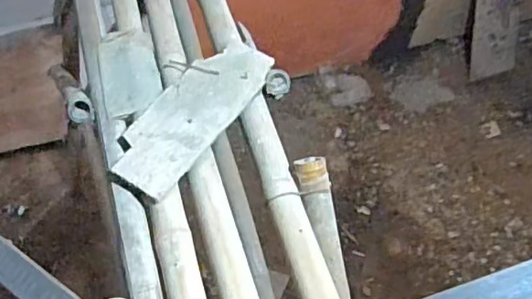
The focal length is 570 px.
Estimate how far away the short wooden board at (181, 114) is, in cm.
95.9
